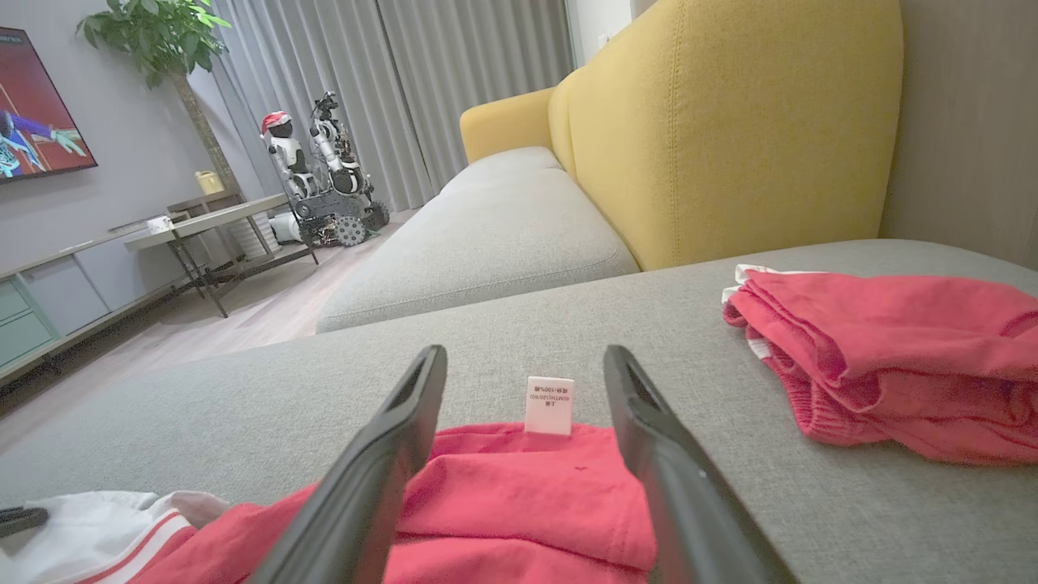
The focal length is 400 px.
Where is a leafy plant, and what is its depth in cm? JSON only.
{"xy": [152, 29], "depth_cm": 235.7}
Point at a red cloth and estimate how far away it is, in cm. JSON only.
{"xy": [902, 362], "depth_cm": 16.3}
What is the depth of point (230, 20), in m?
3.045
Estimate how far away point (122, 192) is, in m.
2.253
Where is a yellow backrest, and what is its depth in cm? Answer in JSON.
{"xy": [726, 108], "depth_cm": 46.6}
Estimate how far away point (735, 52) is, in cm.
44.1
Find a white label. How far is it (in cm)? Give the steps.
Pixel: (549, 390)
Edges: (547, 433), (551, 378)
Apparent size = sqrt((551 - 547)**2 + (433 - 378)**2) = 55 px
Physical size ~ 3.1 cm
Depth = focal length * physical size / apparent size = 400 * 3.1 / 55 = 22.5 cm
